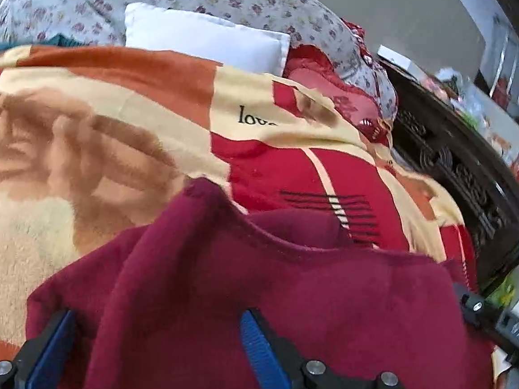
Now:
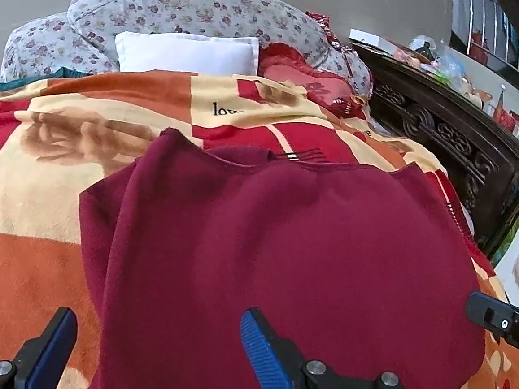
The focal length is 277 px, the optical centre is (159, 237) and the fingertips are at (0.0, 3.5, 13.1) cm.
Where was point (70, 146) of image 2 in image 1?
[33, 153]
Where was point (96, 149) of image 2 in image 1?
[71, 164]
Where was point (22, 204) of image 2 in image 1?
out of view
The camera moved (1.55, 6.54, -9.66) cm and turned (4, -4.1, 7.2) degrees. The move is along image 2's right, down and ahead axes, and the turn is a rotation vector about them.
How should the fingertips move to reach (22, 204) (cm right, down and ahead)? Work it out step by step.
In image 1: out of view, so can't triangulate
Estimated depth ≈ 21.9 cm
Right of the camera ≈ -12.0 cm
Down from the camera ≈ -3.0 cm
From the fingertips = (right, down, depth) - fingertips = (-12.0, -3.0, 21.9) - (0.0, 3.5, 13.1) = (-12.0, -6.5, 8.8) cm
If I closed now, would that point be between the fingertips? no
